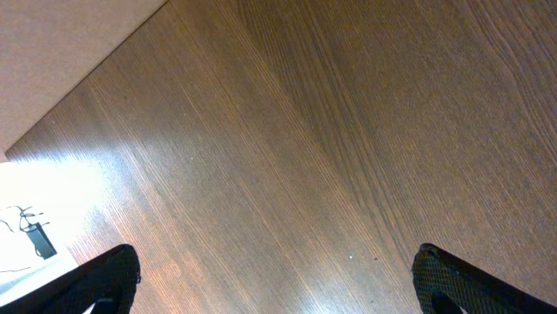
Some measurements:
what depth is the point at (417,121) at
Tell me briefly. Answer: The point at (417,121) is at a depth of 27.0 centimetres.
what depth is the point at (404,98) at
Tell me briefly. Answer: The point at (404,98) is at a depth of 27.0 centimetres.
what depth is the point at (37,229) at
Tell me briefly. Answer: The point at (37,229) is at a depth of 40.1 centimetres.
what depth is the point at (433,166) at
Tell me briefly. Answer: The point at (433,166) is at a depth of 27.4 centimetres.
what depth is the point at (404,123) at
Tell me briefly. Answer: The point at (404,123) is at a depth of 27.3 centimetres.
